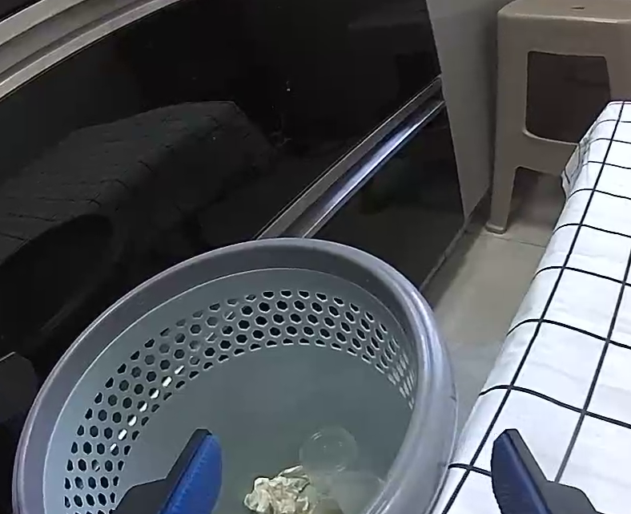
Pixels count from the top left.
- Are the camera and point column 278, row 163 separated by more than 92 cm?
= Nope.
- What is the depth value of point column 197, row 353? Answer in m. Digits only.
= 0.378
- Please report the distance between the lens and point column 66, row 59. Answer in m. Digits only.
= 0.307
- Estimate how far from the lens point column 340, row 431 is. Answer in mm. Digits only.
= 397
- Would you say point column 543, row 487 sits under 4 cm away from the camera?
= Nope.
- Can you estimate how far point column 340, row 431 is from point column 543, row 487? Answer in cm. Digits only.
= 33.1
